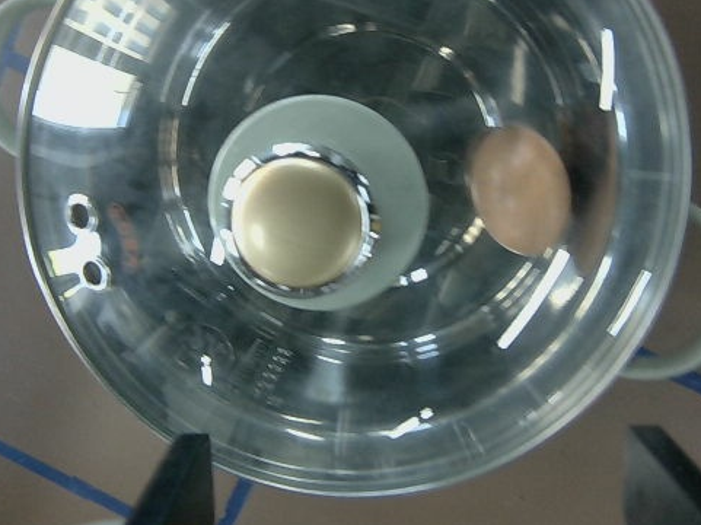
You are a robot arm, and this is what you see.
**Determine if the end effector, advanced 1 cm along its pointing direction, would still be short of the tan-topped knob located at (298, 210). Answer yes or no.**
yes

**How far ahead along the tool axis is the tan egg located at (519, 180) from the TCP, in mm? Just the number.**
132

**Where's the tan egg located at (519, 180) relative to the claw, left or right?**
right

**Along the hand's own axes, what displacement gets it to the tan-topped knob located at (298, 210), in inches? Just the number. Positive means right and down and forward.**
(-1.2, -2.1, 1.2)

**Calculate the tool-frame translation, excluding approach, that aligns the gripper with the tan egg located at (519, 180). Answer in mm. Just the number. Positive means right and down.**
(55, -53)

